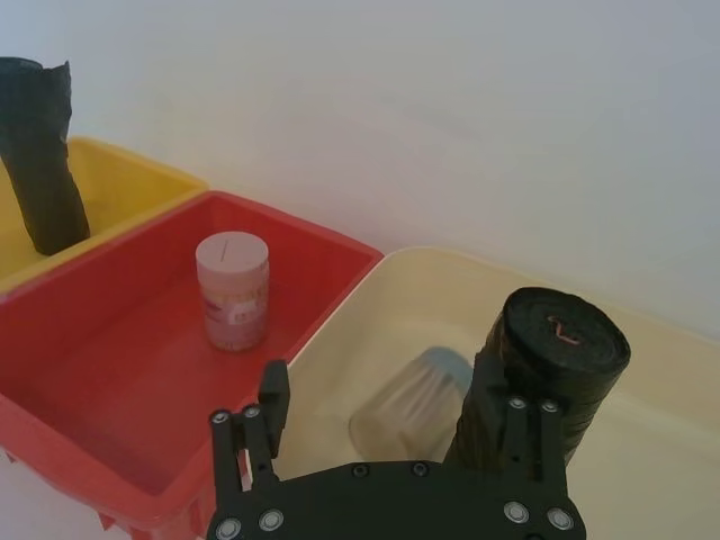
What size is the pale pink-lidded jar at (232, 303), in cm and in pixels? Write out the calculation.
Real size ≈ 8.7 cm
Edges: (232, 232), (232, 350)
Size in the image = 350 − 232 = 118 px
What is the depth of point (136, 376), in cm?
30.7
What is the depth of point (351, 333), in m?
0.311
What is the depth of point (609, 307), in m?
0.328
